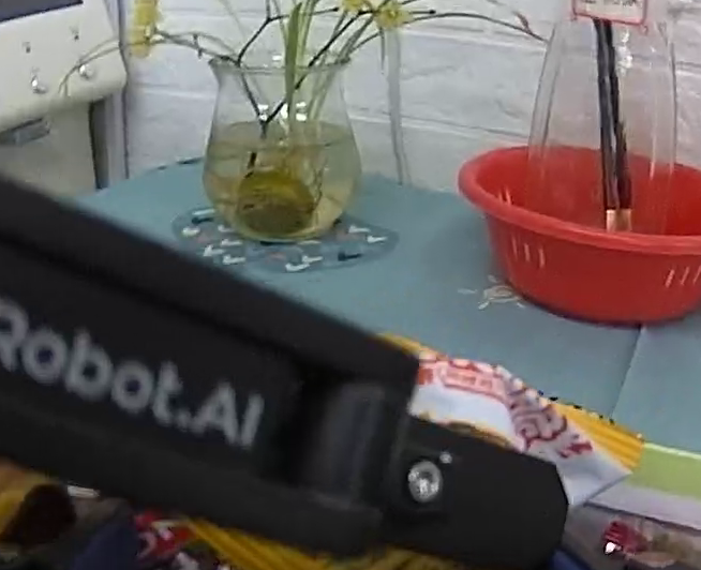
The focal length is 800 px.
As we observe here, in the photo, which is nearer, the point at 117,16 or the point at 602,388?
the point at 602,388

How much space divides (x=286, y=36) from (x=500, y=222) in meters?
0.19

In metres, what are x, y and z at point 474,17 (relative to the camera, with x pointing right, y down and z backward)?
(0.094, -0.201, -0.574)

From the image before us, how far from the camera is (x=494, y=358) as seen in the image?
1.341 feet

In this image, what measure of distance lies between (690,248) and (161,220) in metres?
0.38

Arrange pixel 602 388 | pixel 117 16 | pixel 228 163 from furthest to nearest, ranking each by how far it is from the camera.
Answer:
pixel 117 16 → pixel 228 163 → pixel 602 388

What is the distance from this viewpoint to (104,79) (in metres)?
0.72

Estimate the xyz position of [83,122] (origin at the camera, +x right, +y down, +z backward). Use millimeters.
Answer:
(-271, -168, -775)

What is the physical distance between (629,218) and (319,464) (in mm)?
457

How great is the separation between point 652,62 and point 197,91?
434 millimetres

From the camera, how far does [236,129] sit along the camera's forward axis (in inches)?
21.35

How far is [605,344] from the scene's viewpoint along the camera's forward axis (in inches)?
16.63

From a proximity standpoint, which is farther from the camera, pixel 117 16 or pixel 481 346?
pixel 117 16

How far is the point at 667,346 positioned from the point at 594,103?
159 millimetres

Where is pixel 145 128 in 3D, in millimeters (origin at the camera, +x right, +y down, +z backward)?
(-205, -159, -776)

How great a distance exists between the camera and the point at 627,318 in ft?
1.43

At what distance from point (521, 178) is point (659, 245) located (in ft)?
0.51

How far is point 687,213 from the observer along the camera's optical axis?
50.1cm

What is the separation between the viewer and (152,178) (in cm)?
68.0

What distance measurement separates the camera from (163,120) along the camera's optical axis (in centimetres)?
76.3

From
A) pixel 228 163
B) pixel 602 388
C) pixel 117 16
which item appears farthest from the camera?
pixel 117 16

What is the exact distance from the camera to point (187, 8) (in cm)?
69.8
